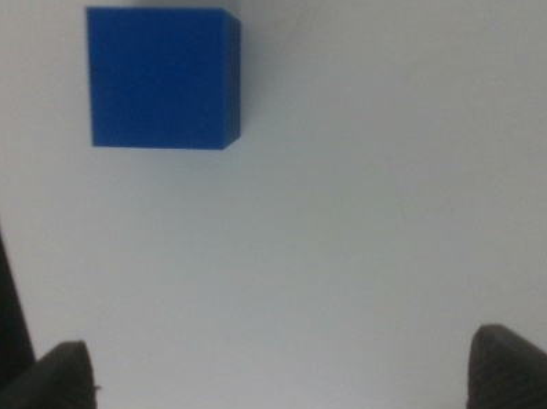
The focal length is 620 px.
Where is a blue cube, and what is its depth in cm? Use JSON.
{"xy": [161, 77], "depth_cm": 22.0}
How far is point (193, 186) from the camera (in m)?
0.278
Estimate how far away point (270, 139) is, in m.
0.271
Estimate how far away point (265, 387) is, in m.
0.297
